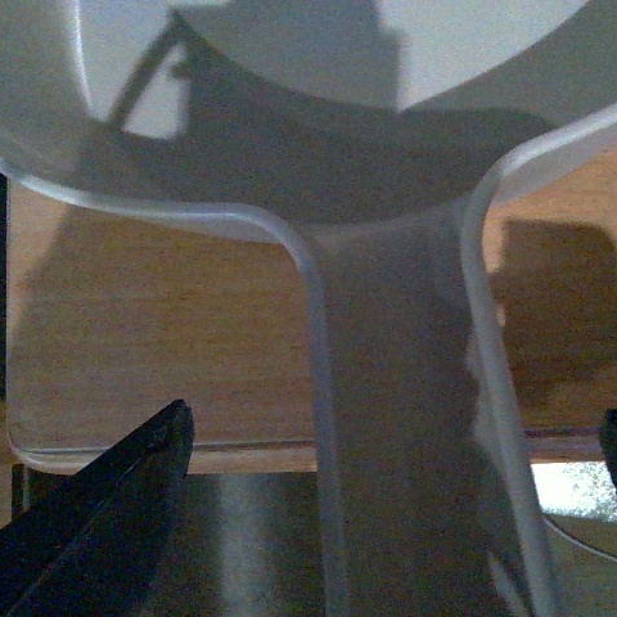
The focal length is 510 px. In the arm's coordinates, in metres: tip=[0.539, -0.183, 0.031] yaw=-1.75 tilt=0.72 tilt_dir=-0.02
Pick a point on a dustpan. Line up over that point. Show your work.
Dustpan: pixel (327, 169)
Spot straight below the gripper: (400, 421)
Error right in the image ≈ -0.023 m
Error up in the image ≈ 0.076 m
Image right, in the arm's axes = (cos(yaw), sin(yaw)) = (cos(-1.75), sin(-1.75)) = (-0.178, -0.984)
Image up, in the arm's axes = (-sin(yaw), cos(yaw)) = (0.984, -0.178)
Move = error right × image right + error up × image up = -0.023 × (-0.178, -0.984) + 0.076 × (0.984, -0.178) = (0.079, 0.009) m
Target = tip + move = (0.539, -0.183) + (0.079, 0.009) = (0.618, -0.174) m
Length of the move = √(0.079² + 0.009²) = 0.080 m
Already lined up (within 0.02 m)? 0.080 ≥ 0.02, so no
